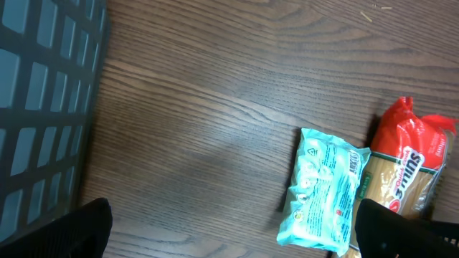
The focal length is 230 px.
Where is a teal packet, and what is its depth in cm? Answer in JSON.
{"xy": [330, 162], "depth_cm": 25.0}
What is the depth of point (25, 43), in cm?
12.6
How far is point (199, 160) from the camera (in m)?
0.262
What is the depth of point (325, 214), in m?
0.245
